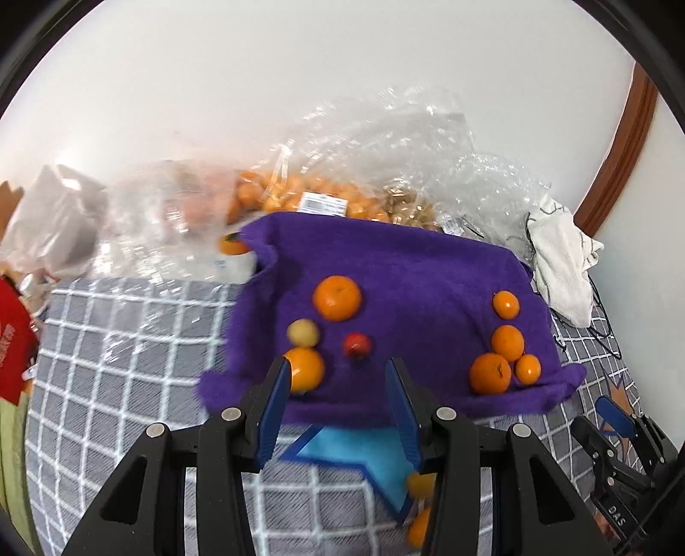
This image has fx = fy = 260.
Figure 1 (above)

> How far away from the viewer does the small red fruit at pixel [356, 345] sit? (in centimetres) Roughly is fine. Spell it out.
twenty-one centimetres
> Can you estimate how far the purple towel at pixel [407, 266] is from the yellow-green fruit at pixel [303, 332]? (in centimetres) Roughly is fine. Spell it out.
sixteen centimetres
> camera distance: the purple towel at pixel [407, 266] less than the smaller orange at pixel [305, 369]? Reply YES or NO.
NO
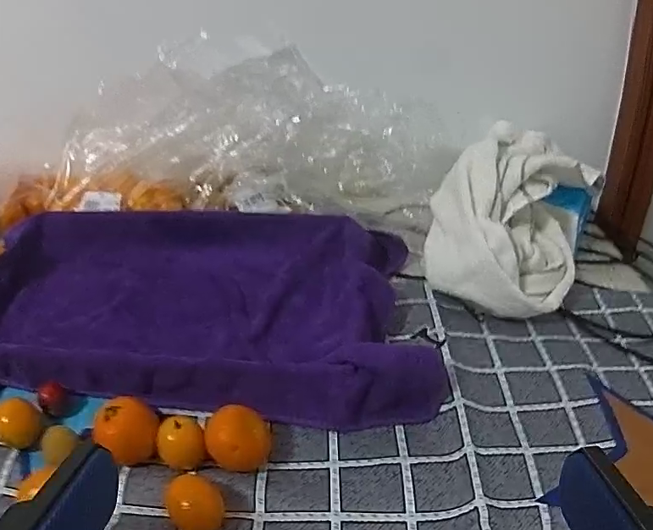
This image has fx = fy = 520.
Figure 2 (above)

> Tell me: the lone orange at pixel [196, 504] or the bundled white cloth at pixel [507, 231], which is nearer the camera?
the lone orange
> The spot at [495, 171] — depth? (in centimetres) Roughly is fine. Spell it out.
forty-four centimetres
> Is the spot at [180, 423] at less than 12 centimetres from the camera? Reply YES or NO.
NO
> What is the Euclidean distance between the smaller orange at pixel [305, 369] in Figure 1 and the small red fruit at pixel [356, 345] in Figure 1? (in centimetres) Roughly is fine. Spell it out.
five centimetres
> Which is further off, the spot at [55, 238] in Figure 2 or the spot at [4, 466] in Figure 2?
the spot at [55, 238] in Figure 2
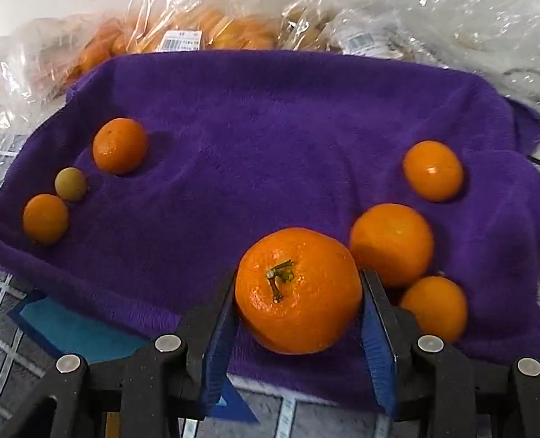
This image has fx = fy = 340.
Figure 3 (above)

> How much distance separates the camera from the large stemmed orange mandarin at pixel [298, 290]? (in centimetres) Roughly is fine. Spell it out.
ten centimetres
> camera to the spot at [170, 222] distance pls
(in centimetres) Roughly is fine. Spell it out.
twenty centimetres
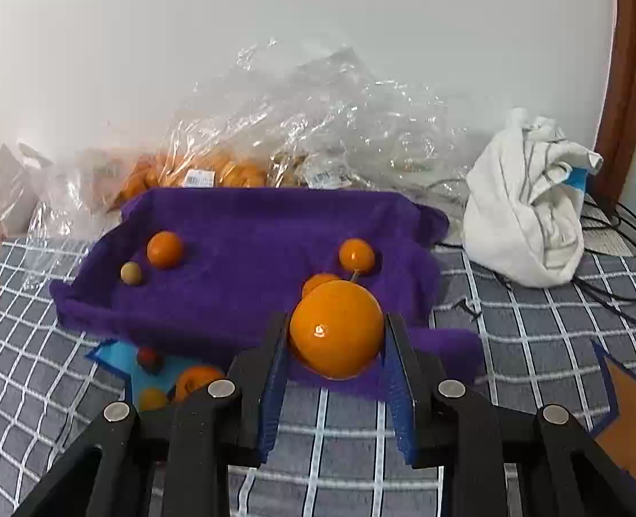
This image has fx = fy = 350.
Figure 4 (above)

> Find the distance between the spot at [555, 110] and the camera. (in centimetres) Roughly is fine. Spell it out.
forty-two centimetres
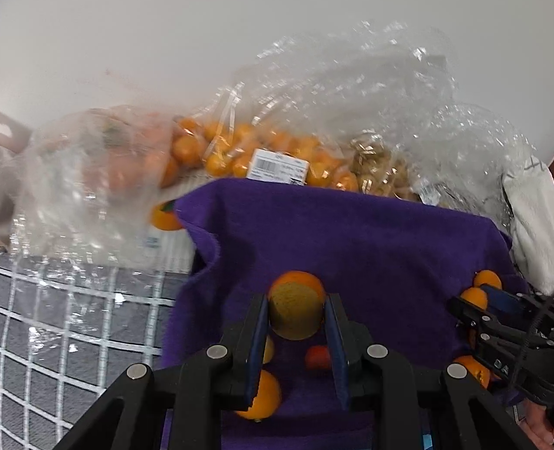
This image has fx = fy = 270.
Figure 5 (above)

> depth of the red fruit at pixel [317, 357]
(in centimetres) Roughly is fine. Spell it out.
sixteen centimetres
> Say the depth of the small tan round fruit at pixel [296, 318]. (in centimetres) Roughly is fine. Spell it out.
eleven centimetres
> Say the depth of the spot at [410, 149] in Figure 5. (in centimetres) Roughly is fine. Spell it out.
twenty-eight centimetres
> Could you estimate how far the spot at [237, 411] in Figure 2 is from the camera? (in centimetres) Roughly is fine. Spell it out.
twenty-nine centimetres
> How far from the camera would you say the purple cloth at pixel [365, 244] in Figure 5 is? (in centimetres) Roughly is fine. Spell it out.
twenty-five centimetres
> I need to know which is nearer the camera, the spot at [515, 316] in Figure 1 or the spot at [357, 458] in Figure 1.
the spot at [357, 458] in Figure 1
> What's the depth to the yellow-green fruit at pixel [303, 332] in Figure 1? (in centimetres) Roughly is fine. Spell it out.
twenty-one centimetres
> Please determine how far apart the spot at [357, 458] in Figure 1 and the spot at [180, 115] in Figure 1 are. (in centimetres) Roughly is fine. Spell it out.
forty-eight centimetres
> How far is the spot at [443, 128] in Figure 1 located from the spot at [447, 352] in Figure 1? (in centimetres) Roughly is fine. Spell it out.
thirty-two centimetres
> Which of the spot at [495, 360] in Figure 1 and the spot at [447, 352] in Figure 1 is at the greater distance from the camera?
the spot at [447, 352] in Figure 1
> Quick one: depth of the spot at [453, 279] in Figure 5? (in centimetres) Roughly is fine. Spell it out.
twenty-three centimetres
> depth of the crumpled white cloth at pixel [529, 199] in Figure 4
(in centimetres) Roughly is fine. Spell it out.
thirty centimetres
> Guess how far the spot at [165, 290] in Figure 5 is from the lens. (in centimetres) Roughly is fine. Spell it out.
nineteen centimetres
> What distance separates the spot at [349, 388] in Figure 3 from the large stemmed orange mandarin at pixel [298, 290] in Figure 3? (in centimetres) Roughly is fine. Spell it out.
five centimetres
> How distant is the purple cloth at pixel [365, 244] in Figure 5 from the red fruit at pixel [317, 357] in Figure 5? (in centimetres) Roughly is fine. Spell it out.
thirteen centimetres
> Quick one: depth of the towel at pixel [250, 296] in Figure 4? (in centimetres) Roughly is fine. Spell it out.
thirty-three centimetres
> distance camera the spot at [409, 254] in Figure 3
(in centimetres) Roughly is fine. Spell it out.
fourteen centimetres
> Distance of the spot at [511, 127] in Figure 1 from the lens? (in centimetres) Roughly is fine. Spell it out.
thirty-one centimetres
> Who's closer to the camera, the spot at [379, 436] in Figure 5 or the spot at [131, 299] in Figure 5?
the spot at [379, 436] in Figure 5
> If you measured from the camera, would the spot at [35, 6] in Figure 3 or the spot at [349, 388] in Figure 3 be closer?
the spot at [349, 388] in Figure 3
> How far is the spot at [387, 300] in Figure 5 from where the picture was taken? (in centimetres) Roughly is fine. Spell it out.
twenty-one centimetres
